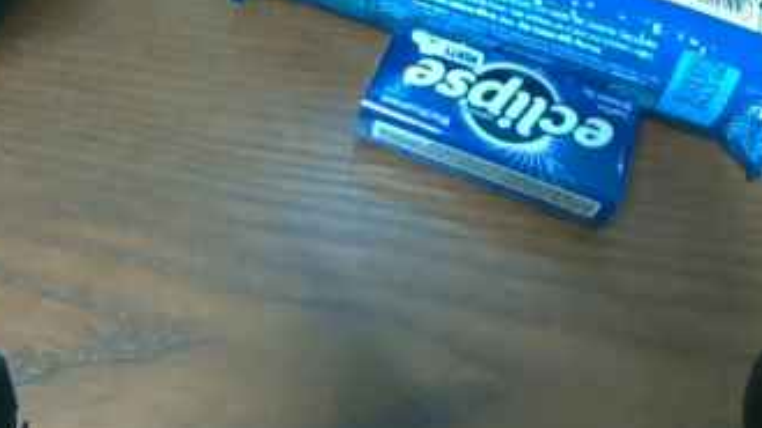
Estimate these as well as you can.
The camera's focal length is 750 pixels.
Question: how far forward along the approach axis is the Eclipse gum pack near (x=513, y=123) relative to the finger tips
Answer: 0.122 metres.

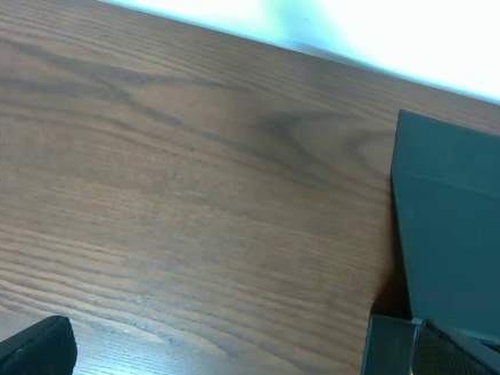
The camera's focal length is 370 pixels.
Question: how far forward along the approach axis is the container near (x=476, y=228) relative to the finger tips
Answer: 0.279 metres.

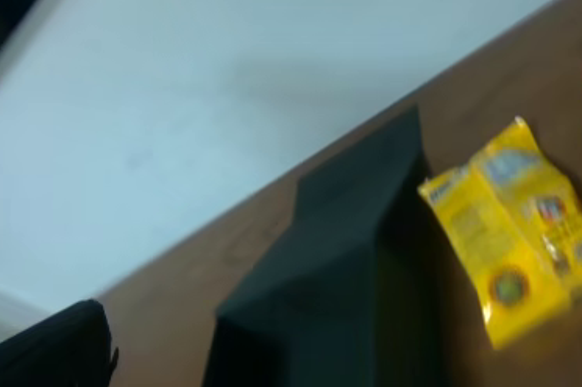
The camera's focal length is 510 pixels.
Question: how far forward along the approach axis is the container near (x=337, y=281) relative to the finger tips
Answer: 0.275 metres.

